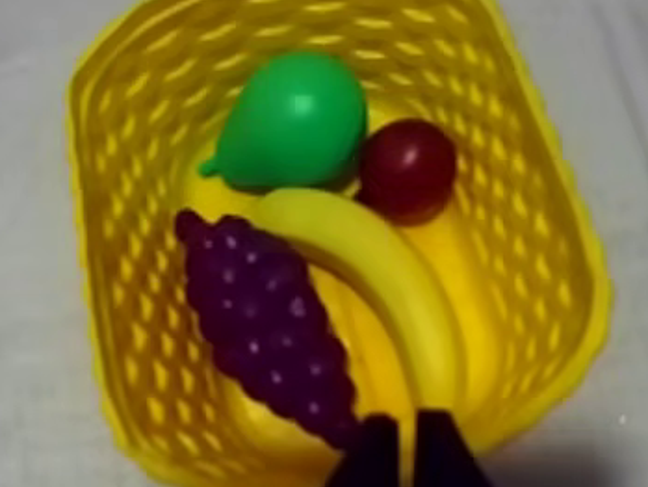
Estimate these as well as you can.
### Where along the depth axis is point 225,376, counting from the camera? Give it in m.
0.309

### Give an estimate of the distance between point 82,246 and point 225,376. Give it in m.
0.095

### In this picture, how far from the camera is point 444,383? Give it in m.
0.294

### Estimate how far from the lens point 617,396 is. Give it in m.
0.314

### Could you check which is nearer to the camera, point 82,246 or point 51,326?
point 82,246

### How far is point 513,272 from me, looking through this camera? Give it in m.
0.308

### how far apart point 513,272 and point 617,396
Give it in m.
0.081

